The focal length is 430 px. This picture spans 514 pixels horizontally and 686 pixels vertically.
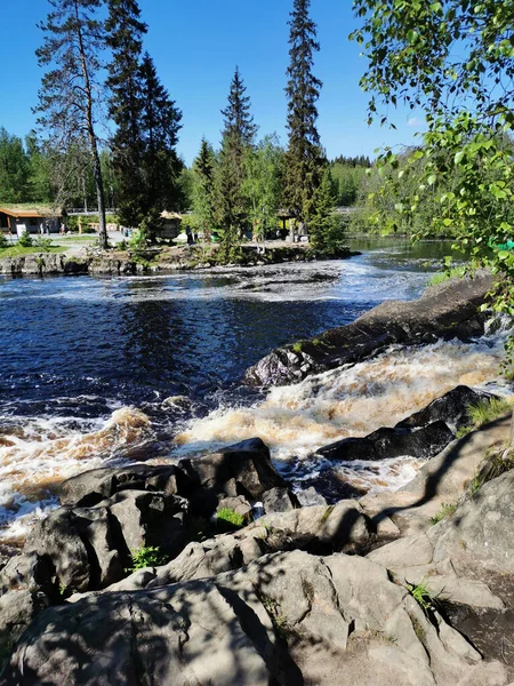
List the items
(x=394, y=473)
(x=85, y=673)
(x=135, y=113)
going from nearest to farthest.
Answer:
(x=85, y=673) → (x=394, y=473) → (x=135, y=113)

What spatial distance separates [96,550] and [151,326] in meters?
16.7

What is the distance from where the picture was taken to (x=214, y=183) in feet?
171

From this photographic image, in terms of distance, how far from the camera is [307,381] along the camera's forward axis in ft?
46.8

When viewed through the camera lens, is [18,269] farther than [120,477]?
Yes

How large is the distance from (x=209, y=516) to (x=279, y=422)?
172 inches

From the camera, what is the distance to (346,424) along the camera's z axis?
1225cm

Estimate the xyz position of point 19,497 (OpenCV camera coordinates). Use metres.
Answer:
(-4.86, 3.18, 8.87)

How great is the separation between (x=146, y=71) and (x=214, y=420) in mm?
56583

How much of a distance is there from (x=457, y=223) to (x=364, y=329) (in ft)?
42.3

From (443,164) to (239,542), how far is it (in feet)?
17.4

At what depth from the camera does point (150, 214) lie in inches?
1971

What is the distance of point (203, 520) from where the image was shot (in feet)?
26.0

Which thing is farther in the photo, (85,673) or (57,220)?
(57,220)

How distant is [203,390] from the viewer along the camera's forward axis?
46.8ft

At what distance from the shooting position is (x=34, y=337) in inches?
812

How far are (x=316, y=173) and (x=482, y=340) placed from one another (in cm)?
4710

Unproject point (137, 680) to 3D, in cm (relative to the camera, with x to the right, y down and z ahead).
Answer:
(-89, 252, 322)

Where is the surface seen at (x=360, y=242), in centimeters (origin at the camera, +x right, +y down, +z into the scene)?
(1897, -1834, 7931)

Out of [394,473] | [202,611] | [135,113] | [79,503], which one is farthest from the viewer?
[135,113]

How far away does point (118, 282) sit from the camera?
36.6m

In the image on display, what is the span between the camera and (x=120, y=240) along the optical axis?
54.7 m

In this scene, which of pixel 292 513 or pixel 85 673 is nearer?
pixel 85 673
